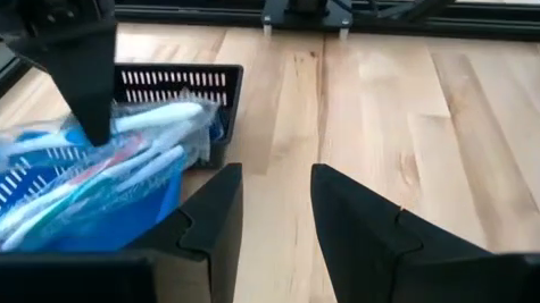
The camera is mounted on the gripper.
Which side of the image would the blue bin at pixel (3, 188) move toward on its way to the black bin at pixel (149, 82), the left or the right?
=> right
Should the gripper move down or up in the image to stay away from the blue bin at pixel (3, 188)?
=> up
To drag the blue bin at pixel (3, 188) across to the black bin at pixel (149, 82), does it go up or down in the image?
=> up
